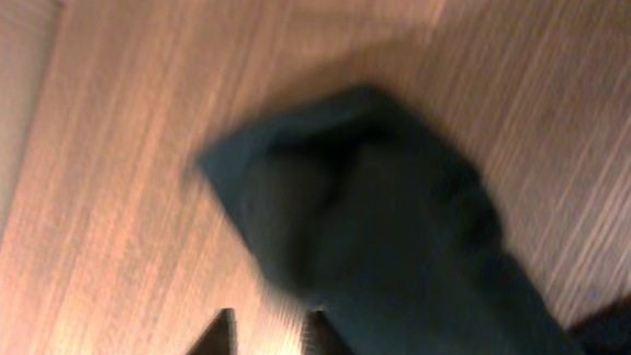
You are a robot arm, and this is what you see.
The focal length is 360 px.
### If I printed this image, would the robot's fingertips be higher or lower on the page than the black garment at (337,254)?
lower

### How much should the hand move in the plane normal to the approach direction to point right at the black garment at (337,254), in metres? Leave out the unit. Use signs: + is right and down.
+0.036, +0.050

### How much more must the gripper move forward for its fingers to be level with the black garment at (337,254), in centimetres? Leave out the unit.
10.7

